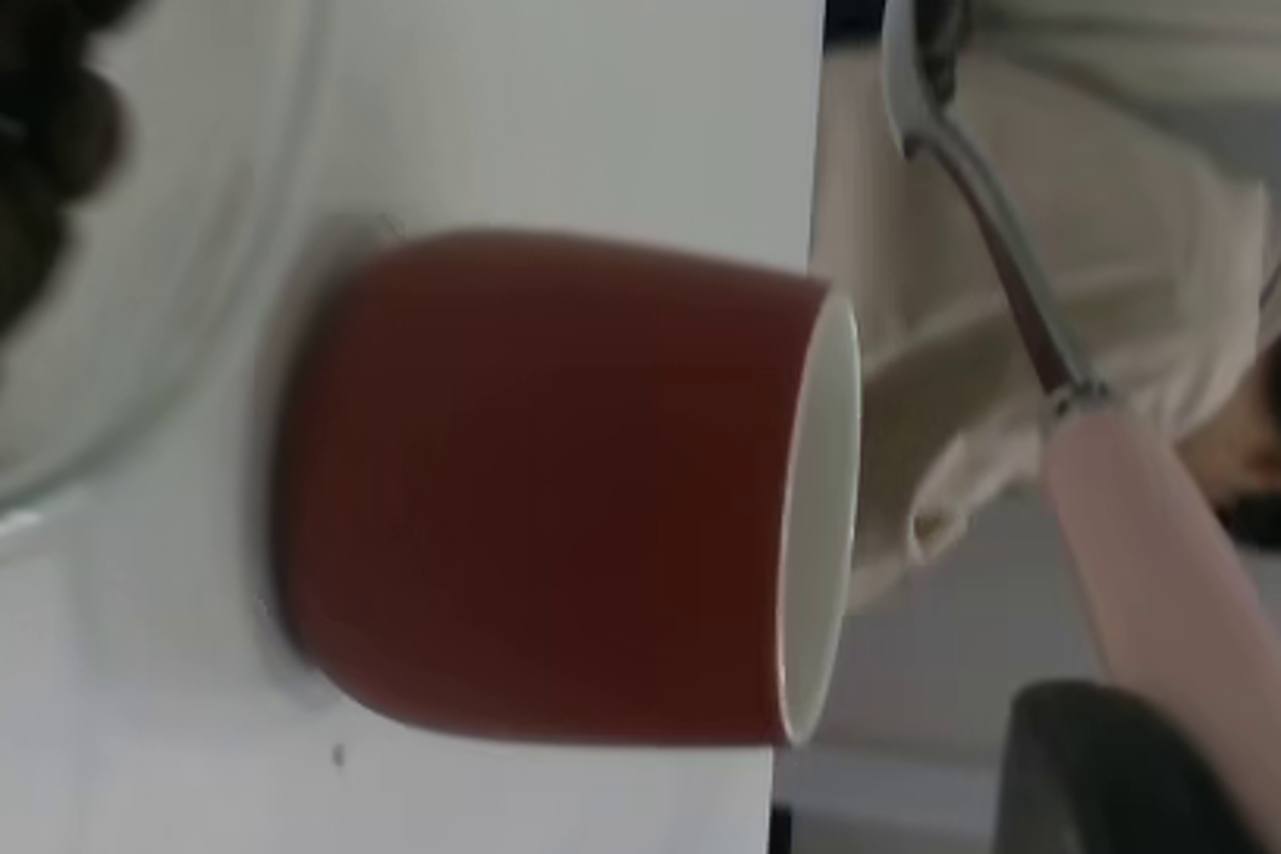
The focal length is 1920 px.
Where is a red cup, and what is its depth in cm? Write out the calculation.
Pixel: (569, 459)
Opposite edges: (541, 739), (589, 242)
Apparent size = √((589 − 541)² + (739 − 242)²) = 499 px
Actual size ≈ 8.4 cm
Depth = focal length × actual size ÷ apparent size = 1920 × 8.4 ÷ 499 = 32.3 cm
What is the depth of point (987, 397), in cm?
112.7
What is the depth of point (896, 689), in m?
1.585
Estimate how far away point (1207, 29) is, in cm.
111.5
